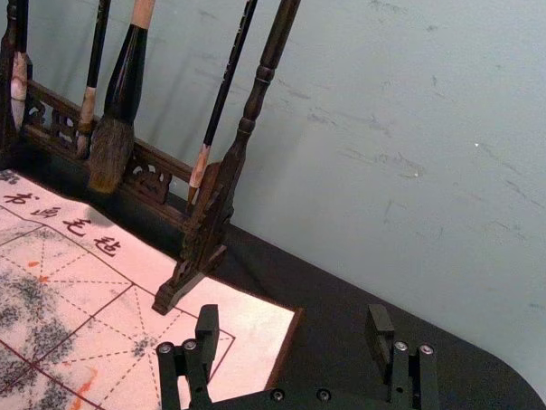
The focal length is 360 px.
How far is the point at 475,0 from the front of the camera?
307 mm

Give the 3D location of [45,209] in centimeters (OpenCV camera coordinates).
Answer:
(-22.4, 0.4, 35.0)

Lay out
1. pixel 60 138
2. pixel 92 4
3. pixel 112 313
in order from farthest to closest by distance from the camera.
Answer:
1. pixel 92 4
2. pixel 60 138
3. pixel 112 313

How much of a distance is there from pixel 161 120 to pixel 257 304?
0.25 metres

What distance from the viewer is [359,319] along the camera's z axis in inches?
14.84

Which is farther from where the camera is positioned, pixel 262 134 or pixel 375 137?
pixel 262 134

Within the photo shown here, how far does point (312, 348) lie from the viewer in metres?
0.32

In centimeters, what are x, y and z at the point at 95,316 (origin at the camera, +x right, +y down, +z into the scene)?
(-13.5, 8.4, 26.9)

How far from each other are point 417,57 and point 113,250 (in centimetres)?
34.0

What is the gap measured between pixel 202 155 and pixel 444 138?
23.8 centimetres

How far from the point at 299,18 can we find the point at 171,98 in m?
0.17

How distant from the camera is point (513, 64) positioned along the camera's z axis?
1.032 ft

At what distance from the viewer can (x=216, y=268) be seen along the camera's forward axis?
36.5cm

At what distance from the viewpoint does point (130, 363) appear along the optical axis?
9.77 inches

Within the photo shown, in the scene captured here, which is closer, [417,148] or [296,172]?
[417,148]

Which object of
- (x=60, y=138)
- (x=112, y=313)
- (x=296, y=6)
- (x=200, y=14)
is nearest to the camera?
(x=296, y=6)

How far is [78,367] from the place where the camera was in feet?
0.77

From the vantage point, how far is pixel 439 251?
391 millimetres

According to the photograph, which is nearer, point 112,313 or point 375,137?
point 112,313

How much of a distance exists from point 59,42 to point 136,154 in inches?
10.14

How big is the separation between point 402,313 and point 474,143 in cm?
20.5

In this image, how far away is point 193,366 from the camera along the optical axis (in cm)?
12.9

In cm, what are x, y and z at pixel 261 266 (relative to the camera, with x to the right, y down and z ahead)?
(-1.2, 6.8, 39.5)
